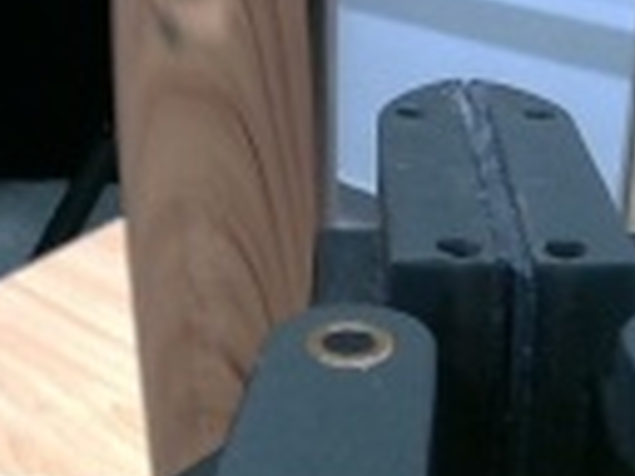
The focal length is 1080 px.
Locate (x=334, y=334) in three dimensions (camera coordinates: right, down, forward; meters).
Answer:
(0.001, 0.006, 0.073)

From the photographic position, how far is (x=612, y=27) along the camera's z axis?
1493 mm

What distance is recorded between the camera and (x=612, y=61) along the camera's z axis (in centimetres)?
151.7

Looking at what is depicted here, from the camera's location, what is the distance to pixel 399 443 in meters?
0.06

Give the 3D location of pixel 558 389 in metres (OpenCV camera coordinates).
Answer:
(0.018, 0.011, 0.081)

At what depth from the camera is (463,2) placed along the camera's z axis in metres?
1.64

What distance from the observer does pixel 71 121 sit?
6.014 feet

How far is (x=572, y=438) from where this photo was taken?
0.08 metres

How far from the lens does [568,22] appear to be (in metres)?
1.54

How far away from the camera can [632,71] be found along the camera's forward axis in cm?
150.4

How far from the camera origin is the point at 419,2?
1694mm

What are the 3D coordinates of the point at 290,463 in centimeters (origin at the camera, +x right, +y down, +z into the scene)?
(-0.1, 1.2, 6.1)
